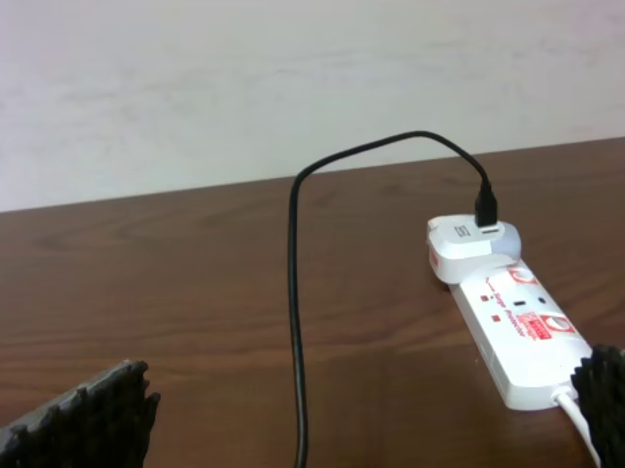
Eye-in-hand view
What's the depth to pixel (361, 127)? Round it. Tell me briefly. The camera is separated from pixel (361, 127) by 0.59 m.
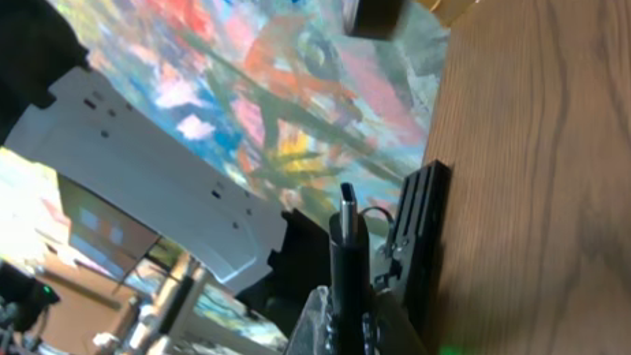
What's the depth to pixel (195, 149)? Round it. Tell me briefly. The camera is separated from pixel (195, 149) by 1.45 m.
